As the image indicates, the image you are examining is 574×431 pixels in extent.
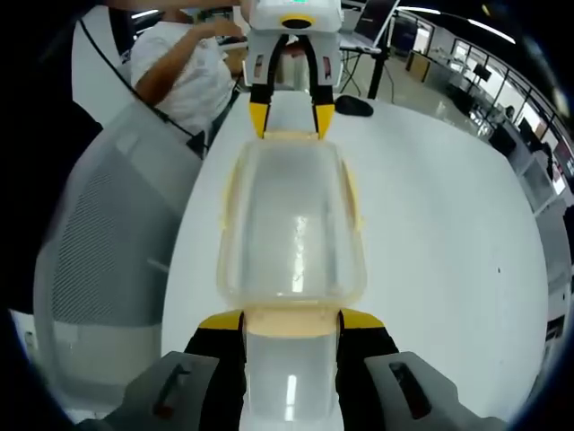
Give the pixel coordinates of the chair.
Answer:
(108, 252)

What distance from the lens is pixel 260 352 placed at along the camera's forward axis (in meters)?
0.174

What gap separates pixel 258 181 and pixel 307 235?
8.6 cm

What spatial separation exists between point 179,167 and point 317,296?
0.293 metres

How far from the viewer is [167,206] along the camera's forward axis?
258 mm

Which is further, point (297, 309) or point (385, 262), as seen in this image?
point (385, 262)

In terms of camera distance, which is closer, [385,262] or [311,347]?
[311,347]

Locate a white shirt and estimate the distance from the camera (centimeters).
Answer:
[203, 84], 48.1 centimeters

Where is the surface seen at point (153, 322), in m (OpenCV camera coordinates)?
(-0.202, 0.150, 0.197)

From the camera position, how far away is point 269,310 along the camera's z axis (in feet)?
0.359

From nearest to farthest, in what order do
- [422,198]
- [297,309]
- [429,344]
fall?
[297,309], [429,344], [422,198]

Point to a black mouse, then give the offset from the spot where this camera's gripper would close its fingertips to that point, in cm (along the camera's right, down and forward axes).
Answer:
[355, 106], offset (14.0, -32.3, 23.7)

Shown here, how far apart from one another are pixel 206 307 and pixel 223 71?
797mm

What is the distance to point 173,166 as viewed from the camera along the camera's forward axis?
26.7 cm

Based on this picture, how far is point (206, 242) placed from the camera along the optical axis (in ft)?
0.772

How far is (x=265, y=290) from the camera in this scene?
0.164m

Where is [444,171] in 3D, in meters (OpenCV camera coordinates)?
(0.340, -0.112, 0.306)

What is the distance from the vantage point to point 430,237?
0.773 feet

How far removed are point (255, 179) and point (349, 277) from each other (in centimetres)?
15.2

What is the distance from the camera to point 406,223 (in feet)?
0.811
